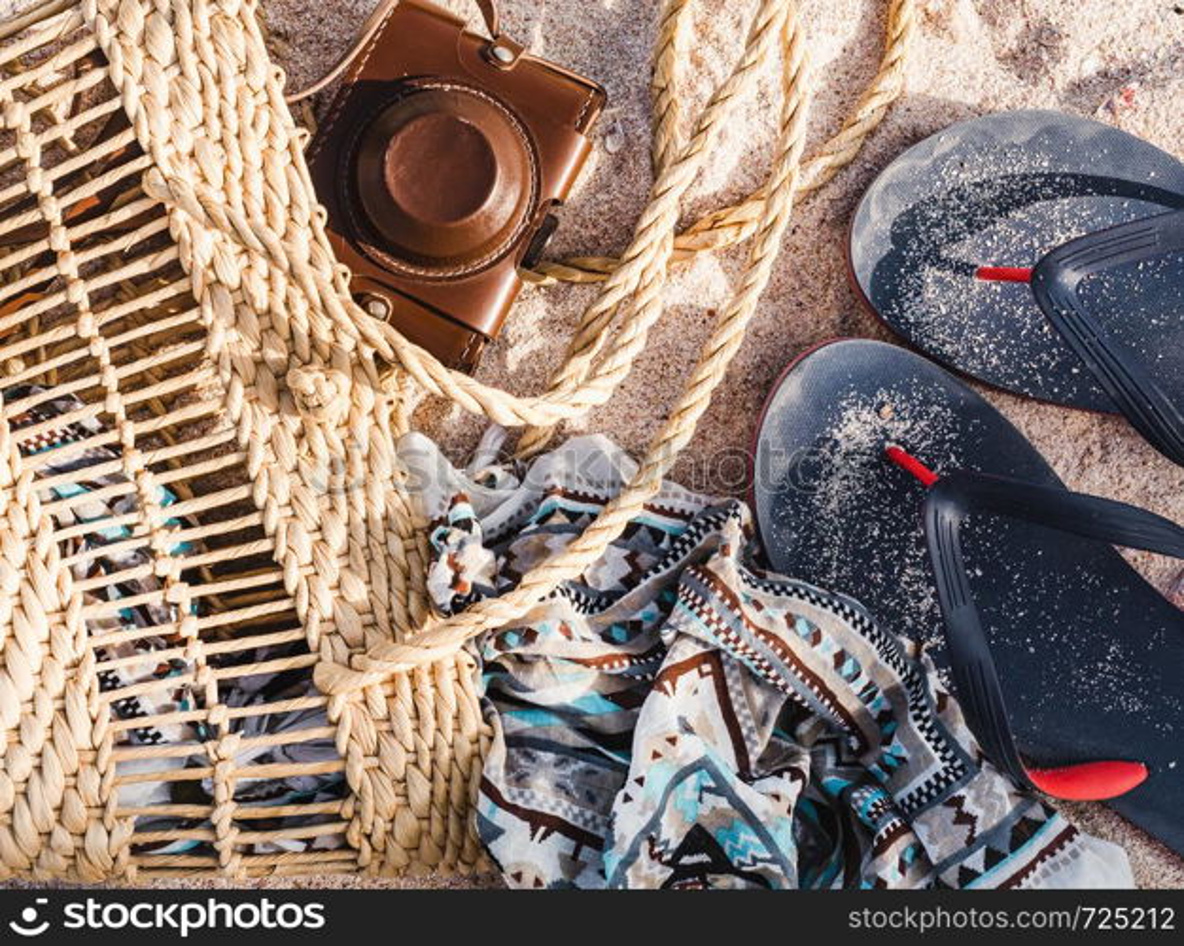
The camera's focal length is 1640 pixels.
[request] please estimate depth for the geometric print scarf seen at <712, 706>
Tell me briefly.
[reply] Roughly 22.9 inches.
[request] Let me know the depth of the flip flop footbed seen at <1018, 568>. Tell me briefly.
[reply] Depth: 25.0 inches.
